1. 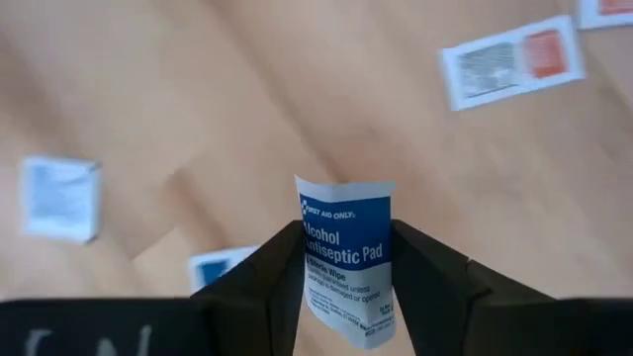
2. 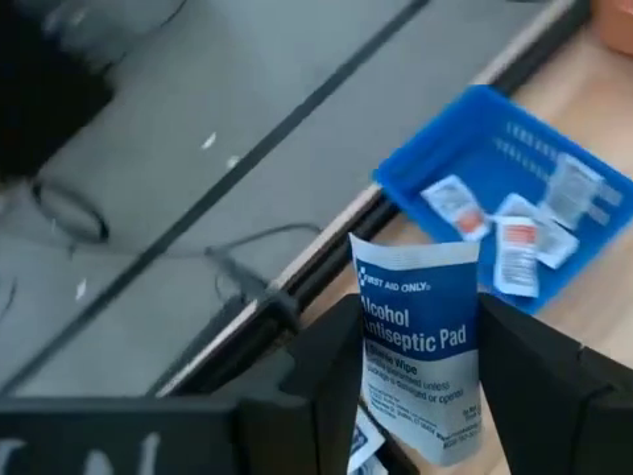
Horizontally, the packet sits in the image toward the right.
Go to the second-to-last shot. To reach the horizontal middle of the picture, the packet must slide left.
